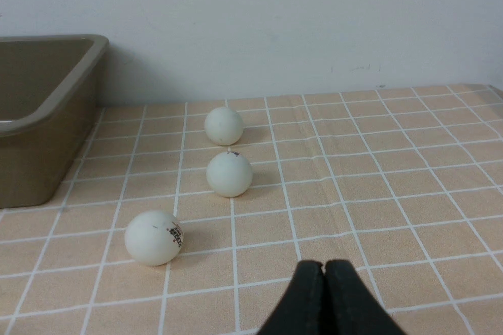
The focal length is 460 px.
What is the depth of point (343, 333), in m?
0.081
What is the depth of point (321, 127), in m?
0.512
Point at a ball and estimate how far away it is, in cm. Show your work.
Position in the image: (153, 233)
Edge pixels: (144, 212), (162, 264)
Size in pixels = sqrt((162 - 144)**2 + (264 - 212)**2) = 55 px
True size ~ 3.9 cm
Depth = focal length * true size / size in pixels = 460 * 3.9 / 55 = 32.6 cm
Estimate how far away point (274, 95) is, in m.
0.585
